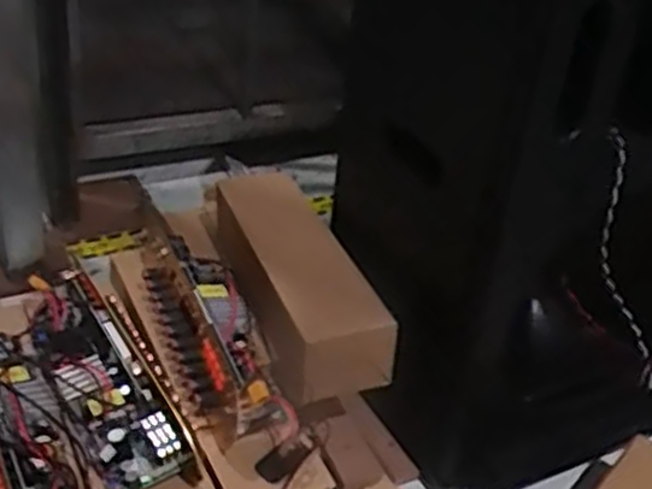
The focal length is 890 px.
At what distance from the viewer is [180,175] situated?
4.615 ft

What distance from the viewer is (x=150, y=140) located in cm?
133.3

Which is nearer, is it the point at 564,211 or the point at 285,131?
the point at 564,211

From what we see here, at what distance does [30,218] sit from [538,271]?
27.64 inches

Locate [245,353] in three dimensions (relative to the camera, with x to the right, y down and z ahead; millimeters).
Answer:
(-75, 101, 828)

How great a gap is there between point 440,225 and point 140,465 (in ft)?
1.044

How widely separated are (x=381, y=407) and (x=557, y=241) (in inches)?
9.55

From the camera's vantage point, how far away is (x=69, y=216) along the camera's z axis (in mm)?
1244

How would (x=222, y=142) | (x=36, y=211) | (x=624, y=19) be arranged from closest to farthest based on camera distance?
(x=624, y=19) → (x=36, y=211) → (x=222, y=142)

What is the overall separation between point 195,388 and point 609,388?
0.429 metres

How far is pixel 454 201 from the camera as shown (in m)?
0.759

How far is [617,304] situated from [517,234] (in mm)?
129

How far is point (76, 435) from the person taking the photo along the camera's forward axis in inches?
28.25

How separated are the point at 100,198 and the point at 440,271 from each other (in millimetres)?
615

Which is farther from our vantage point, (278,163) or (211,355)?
(278,163)

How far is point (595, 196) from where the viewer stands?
754 millimetres

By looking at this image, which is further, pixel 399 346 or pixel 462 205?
pixel 399 346

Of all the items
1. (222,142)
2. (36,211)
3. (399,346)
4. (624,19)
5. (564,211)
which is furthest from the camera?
(222,142)

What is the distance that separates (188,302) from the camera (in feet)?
2.802

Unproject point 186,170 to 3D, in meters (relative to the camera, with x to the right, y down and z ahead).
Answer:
(-0.219, -0.116, 1.400)

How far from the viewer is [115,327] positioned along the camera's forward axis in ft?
2.610

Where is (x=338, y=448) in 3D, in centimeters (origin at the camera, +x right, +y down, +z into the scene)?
(1.2, 20.3, 88.9)

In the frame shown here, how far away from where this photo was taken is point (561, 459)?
960 millimetres
